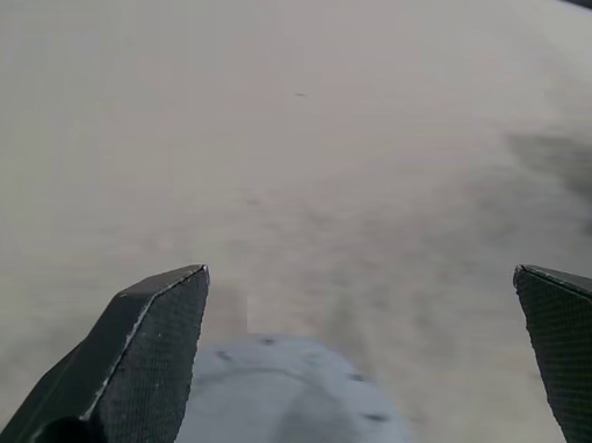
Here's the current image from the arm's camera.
From this vantage point, how far off is the point at [163, 260]?
22.6 centimetres.
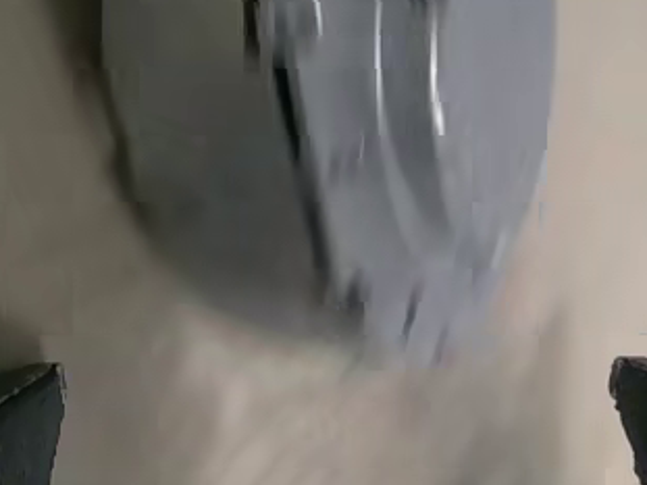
From this vantage point, how far off is the point at [165, 481]?
11.8 centimetres.
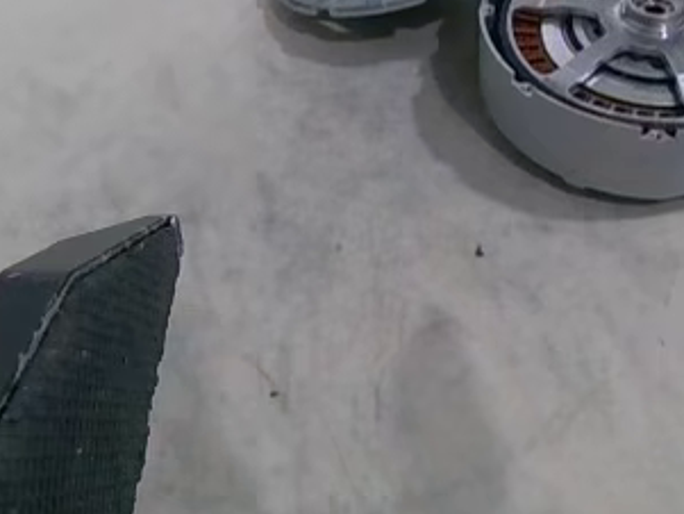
From this vantage point, how far off is the point at [176, 3]?
29.0 centimetres.
